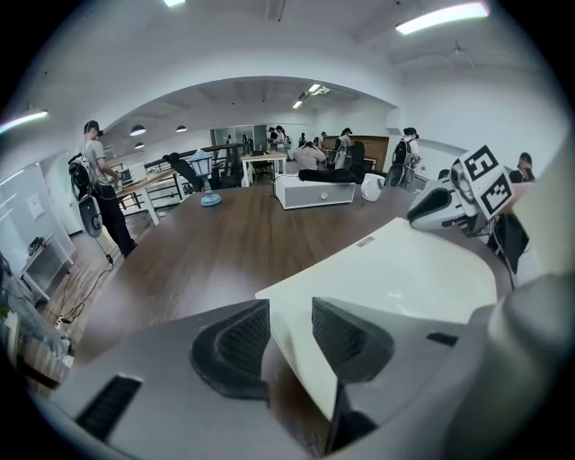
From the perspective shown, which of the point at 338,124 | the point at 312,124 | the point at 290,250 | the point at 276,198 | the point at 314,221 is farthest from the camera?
the point at 312,124

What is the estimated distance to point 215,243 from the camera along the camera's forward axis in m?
0.272

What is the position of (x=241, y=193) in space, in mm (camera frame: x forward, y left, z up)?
(520, 193, 152)

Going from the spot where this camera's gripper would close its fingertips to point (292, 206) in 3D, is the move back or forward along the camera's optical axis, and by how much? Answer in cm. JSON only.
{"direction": "forward", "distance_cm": 28.1}

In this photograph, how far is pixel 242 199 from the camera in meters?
0.466

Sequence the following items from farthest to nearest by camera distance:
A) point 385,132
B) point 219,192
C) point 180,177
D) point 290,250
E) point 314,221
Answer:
1. point 385,132
2. point 180,177
3. point 219,192
4. point 314,221
5. point 290,250

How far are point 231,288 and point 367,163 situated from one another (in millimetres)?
4307

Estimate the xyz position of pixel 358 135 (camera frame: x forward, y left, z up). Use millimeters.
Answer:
(3217, -2054, 2821)

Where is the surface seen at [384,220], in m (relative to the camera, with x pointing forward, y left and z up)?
(0.353, -0.286, 0.031)

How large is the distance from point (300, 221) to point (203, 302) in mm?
270

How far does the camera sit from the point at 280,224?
33.3 cm

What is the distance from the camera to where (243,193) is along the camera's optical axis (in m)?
0.520

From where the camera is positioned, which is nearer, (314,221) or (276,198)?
(314,221)

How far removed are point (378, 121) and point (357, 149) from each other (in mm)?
1070

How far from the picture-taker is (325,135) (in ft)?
13.797

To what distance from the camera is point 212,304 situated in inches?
6.48

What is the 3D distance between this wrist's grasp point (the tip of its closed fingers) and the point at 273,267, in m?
0.120

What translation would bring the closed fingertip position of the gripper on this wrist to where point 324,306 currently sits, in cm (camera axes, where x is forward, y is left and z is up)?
(-2.7, -1.6, 0.2)

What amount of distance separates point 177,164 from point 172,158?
0.123 m

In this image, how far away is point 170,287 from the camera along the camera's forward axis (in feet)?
0.581

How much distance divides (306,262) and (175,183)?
2.974m

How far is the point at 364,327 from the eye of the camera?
0.050m

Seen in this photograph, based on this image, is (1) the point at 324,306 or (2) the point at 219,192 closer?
(1) the point at 324,306

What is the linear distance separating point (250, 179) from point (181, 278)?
3.492 meters

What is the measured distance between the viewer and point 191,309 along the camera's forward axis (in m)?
0.153

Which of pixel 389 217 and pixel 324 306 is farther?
pixel 389 217

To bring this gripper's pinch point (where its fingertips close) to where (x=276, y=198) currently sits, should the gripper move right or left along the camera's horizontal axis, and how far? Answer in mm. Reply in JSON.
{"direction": "left", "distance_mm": 53}
